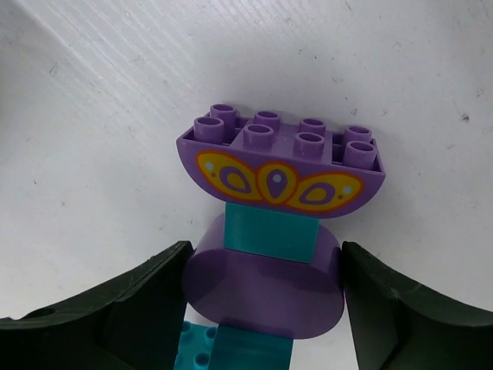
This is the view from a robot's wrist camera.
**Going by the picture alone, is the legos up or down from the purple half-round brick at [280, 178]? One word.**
down

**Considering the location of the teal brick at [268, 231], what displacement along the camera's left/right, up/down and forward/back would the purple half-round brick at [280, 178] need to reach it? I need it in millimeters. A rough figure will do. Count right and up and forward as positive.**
[-4, -16, 14]

